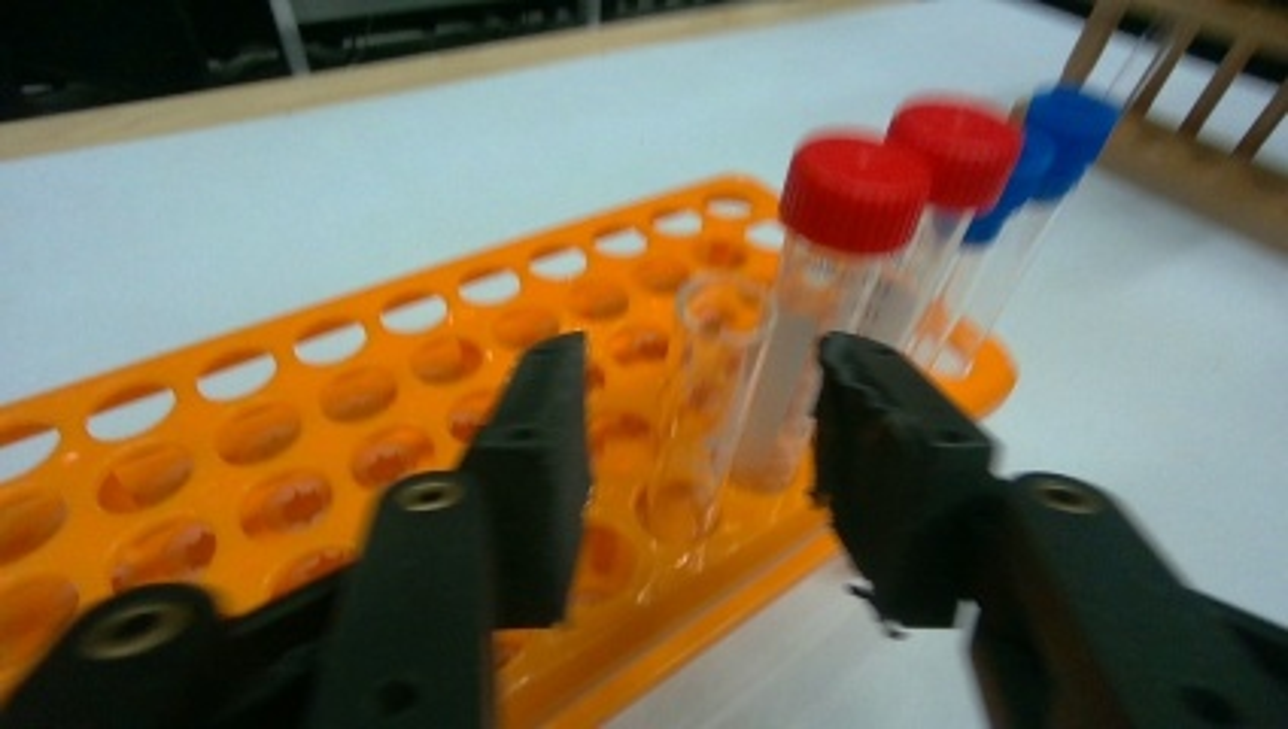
**Question:** After exchanging the two side halves of this picture, would the left half contain the red screw cap near (855, 189)?
**Answer:** yes

**Question:** If this photo were flipped horizontally, which side of the red screw cap near (855, 189) would the blue cap near (1076, 116) appear on, right or left?
**Answer:** left

